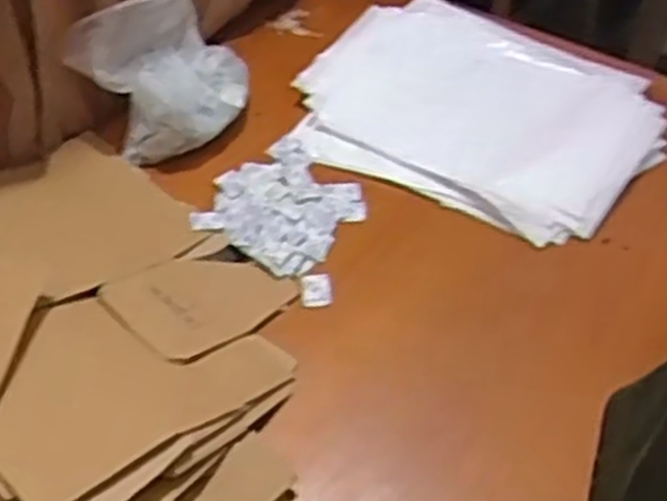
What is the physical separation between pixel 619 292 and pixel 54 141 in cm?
72.4

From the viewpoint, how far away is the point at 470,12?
51.66 inches

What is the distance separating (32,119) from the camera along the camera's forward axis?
42.75 inches

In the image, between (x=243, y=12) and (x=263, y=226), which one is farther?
(x=243, y=12)

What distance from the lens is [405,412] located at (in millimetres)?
954

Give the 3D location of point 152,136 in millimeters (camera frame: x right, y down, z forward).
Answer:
(-227, -143, 1129)

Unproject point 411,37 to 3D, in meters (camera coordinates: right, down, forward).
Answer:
(0.110, -0.298, 1.279)

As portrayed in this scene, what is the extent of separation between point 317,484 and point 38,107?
0.562 metres

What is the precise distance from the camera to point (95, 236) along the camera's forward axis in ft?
3.264

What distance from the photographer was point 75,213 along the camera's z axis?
100.2cm

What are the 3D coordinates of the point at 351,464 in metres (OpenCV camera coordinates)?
(0.016, 0.203, 0.894)

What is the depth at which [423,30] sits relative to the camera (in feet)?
4.211

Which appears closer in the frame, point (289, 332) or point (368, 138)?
point (289, 332)

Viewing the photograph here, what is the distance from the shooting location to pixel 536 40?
125.0cm

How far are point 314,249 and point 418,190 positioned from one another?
15.6 centimetres

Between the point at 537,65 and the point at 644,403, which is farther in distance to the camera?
the point at 537,65

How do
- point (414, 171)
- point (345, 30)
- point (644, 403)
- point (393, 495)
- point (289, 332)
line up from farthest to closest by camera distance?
point (345, 30) > point (414, 171) > point (289, 332) > point (393, 495) > point (644, 403)

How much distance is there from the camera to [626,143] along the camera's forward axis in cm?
115.1

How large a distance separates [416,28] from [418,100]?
15.1 centimetres

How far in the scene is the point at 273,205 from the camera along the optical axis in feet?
3.587

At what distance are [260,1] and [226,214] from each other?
41.8 centimetres

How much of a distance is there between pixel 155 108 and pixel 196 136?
0.066m

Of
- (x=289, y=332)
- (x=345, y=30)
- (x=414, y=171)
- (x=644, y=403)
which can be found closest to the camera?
(x=644, y=403)
